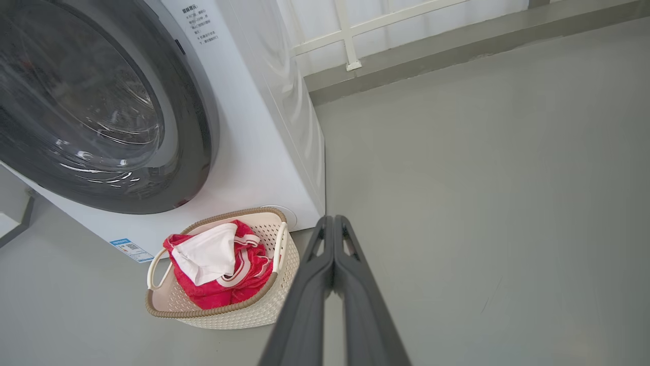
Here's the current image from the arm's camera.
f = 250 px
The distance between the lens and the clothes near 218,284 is 0.543 m.
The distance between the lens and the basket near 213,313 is 0.428 m.
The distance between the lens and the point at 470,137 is 0.755 m.
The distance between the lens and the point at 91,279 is 0.851 m.
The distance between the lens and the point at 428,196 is 0.644 m.
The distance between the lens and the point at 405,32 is 1.253 m.
